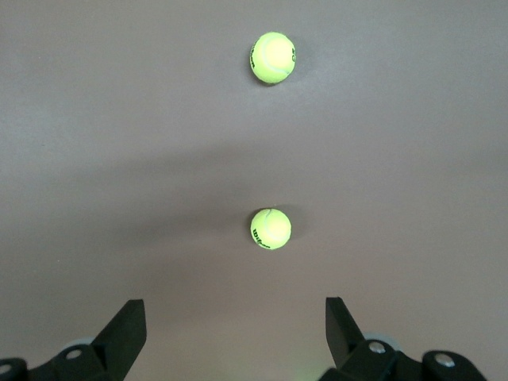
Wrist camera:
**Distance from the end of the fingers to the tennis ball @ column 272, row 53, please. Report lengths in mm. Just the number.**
362

